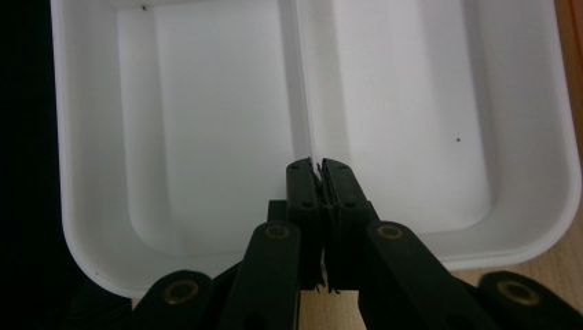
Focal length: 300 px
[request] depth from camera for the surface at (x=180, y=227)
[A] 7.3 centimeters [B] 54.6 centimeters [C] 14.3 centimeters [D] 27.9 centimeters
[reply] [C] 14.3 centimeters
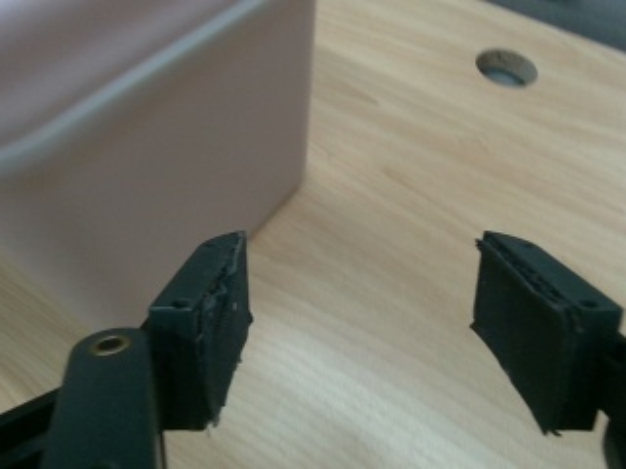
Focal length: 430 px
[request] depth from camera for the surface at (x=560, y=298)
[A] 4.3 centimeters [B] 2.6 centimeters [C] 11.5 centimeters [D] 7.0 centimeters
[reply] [D] 7.0 centimeters
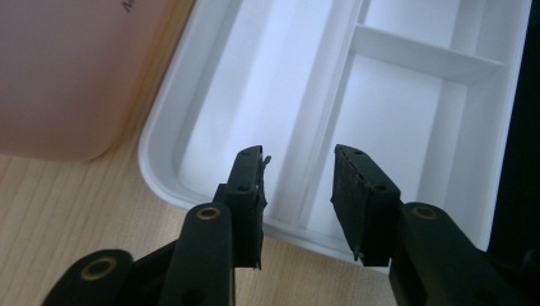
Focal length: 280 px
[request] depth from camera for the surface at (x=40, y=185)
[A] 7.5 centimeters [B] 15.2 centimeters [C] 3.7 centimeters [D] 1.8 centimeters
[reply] [B] 15.2 centimeters
